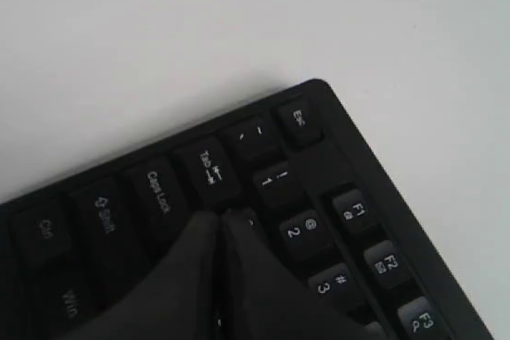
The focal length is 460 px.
In the photo, the keyboard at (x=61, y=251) is found to the left of the gripper.
